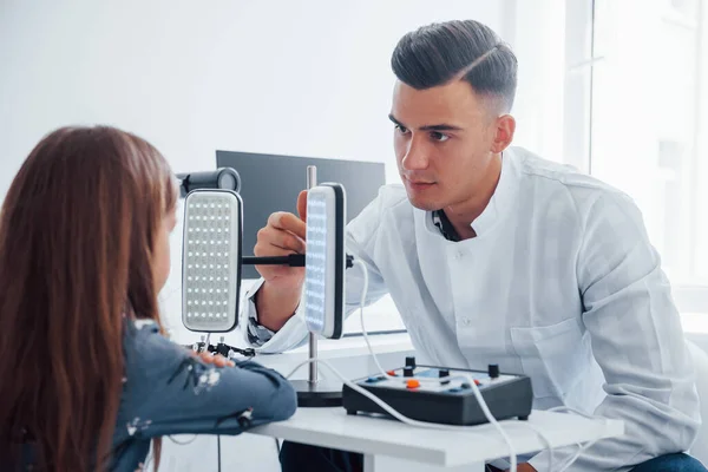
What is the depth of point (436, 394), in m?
1.123
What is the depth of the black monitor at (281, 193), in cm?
193.8
